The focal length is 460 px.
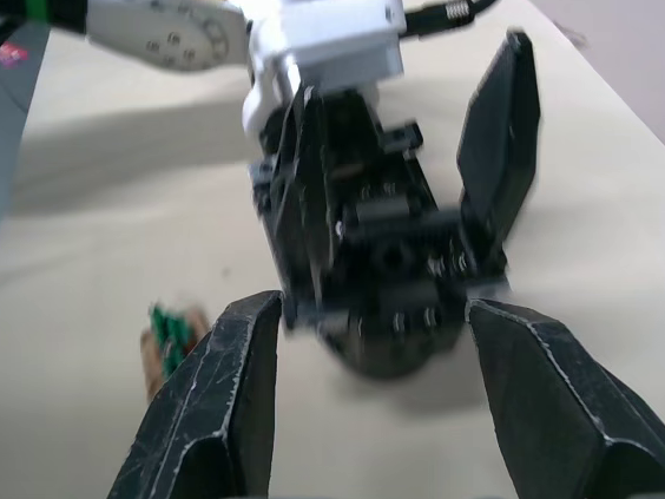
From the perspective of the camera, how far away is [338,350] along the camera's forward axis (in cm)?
17.6

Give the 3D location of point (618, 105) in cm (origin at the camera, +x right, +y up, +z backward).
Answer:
(18.7, 9.4, -29.0)

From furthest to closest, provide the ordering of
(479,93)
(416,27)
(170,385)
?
(416,27)
(479,93)
(170,385)

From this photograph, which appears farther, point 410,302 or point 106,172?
point 106,172

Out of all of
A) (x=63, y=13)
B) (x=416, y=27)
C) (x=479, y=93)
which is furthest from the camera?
(x=63, y=13)

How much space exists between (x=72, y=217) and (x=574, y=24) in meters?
0.38

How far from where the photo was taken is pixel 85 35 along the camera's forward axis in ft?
0.75

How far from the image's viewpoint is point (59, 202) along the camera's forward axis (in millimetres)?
247

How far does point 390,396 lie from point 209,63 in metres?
0.19

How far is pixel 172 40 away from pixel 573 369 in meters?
0.23

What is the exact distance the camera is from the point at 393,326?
142 mm

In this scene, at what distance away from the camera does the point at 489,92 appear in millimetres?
114

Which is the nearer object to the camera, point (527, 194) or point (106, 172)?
point (527, 194)

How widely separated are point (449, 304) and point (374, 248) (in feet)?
0.10

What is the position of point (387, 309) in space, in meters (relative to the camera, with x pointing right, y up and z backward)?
(0.017, -0.019, -0.143)

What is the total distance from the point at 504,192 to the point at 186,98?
24.3cm

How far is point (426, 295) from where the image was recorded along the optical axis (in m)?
0.14

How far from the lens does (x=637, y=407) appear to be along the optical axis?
0.06 m

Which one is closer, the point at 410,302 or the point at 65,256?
the point at 410,302

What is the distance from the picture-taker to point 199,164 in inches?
10.42

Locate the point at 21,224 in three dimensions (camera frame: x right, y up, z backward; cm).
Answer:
(-15.9, 1.3, -23.7)

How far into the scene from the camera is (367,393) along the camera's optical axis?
0.18 m
